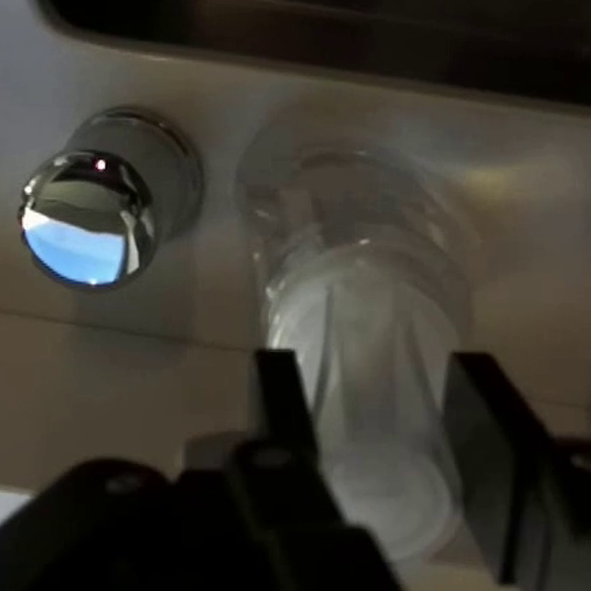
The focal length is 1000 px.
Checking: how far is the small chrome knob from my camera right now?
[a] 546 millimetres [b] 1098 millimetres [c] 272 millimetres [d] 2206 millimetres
c
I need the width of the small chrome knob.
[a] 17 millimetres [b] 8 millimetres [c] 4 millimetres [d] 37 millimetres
d
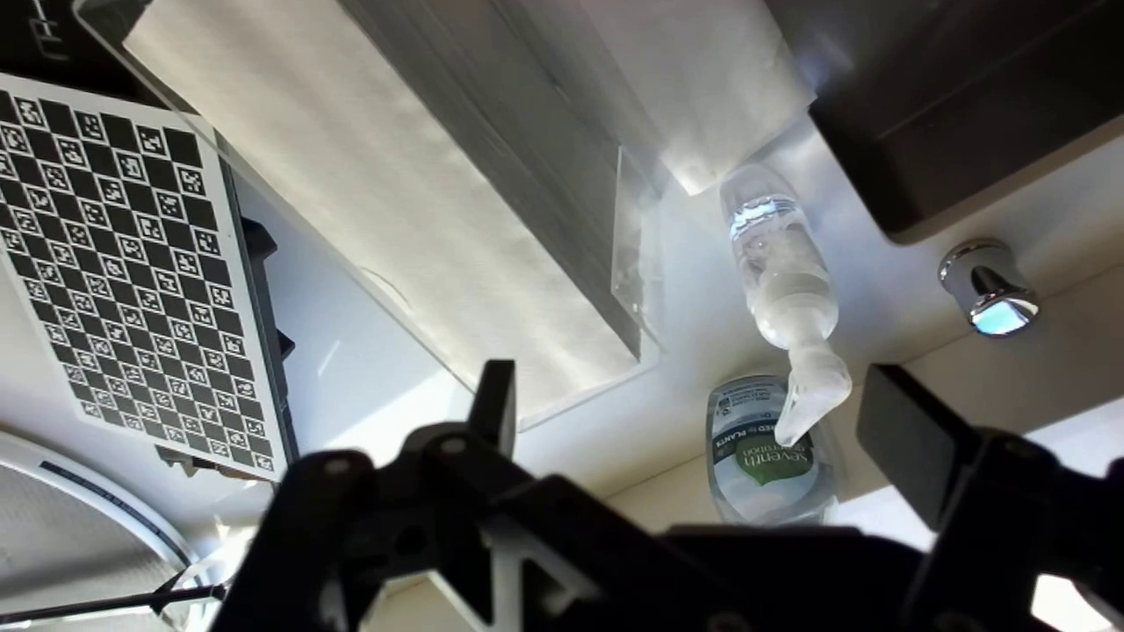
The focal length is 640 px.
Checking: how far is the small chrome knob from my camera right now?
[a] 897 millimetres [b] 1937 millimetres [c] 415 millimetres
c
